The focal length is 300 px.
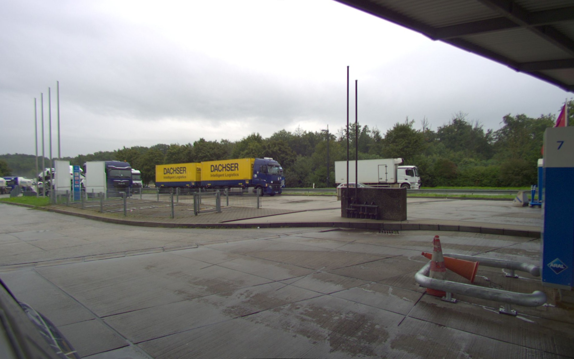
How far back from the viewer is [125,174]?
3020 centimetres

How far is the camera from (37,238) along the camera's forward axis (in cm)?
834

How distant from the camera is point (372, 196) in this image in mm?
10082

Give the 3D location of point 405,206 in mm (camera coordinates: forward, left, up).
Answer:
(9574, -3935, -884)

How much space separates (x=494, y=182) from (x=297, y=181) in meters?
27.5

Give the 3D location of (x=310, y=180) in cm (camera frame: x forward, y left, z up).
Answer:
(5153, -479, -27)

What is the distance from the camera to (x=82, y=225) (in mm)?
11141

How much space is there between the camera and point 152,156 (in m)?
68.2

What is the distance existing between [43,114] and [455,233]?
3496 cm

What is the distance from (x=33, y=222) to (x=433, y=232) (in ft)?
48.7

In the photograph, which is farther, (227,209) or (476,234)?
(227,209)

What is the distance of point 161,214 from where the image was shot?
40.8 ft

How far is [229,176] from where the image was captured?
33216mm

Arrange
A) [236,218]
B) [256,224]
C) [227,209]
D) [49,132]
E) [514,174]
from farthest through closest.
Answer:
1. [514,174]
2. [49,132]
3. [227,209]
4. [236,218]
5. [256,224]

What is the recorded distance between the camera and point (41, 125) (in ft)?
92.9

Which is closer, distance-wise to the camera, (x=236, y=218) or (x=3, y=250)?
(x=3, y=250)

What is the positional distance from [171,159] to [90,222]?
53444mm

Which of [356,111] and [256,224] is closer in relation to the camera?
[256,224]

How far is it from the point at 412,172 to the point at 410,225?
1100 inches

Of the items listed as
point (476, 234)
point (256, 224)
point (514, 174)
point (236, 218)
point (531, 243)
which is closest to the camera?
point (531, 243)

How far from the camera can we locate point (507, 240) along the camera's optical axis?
23.1 feet

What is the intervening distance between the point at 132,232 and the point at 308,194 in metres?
24.7

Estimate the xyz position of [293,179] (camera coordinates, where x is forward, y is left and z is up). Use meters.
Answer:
(50.32, -1.86, -0.11)
